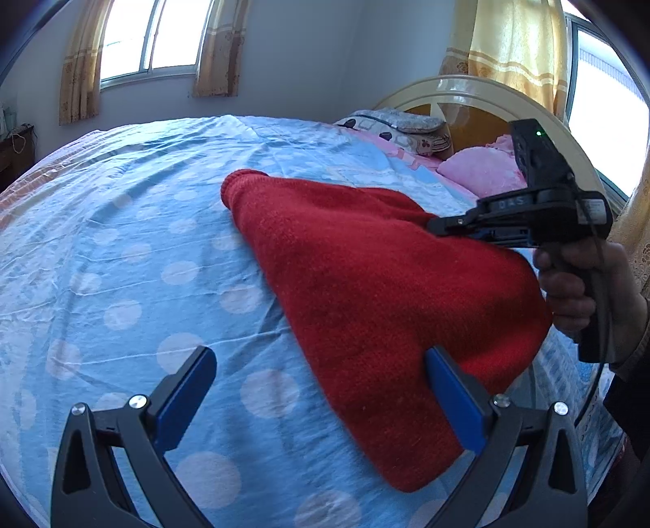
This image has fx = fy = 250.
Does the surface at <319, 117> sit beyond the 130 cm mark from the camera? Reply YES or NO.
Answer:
YES
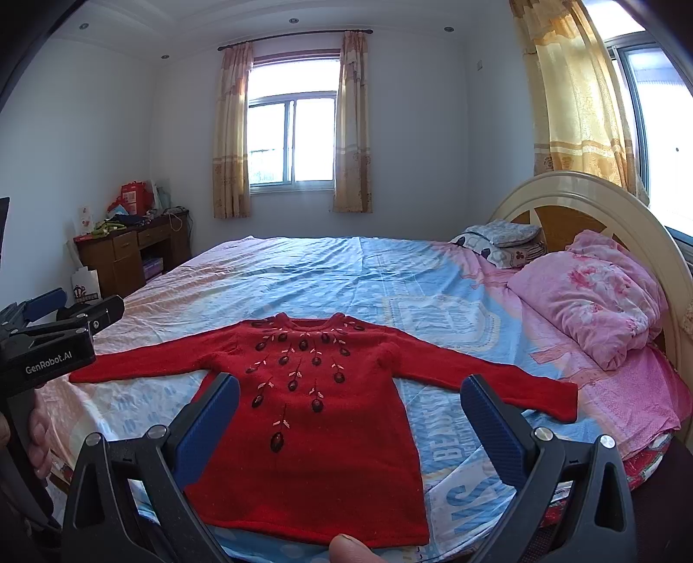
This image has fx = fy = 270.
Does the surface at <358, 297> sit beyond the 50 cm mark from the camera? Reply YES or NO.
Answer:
YES
